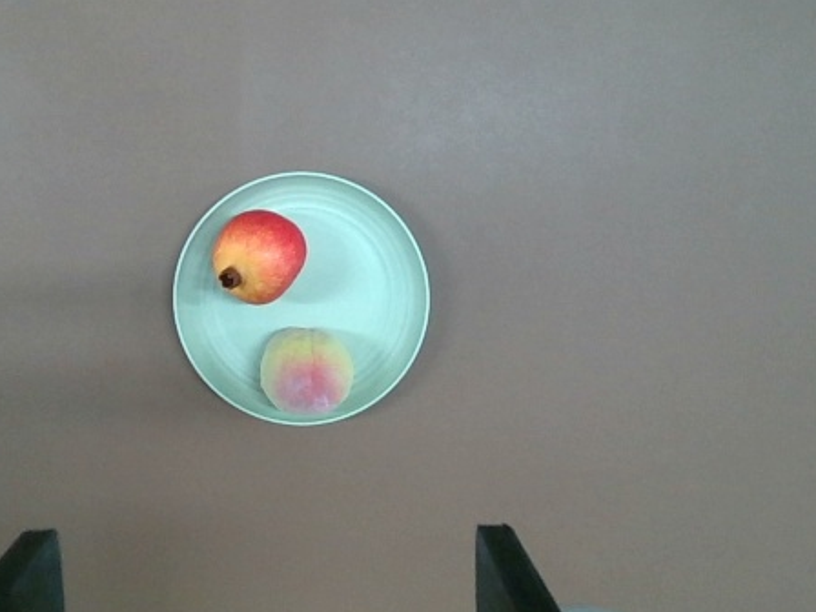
State whether the fruit at pixel column 261, row 248 appears left or right of the gripper.
Left
What is the vertical displacement of the fruit at pixel column 261, row 248 from the gripper axis in the end effector's frame in centimetres?
4.2 cm up
find the forward offset of the fruit at pixel column 261, row 248 from the fingertips along the gripper's pointing direction
(in centimetres)
39.5 cm
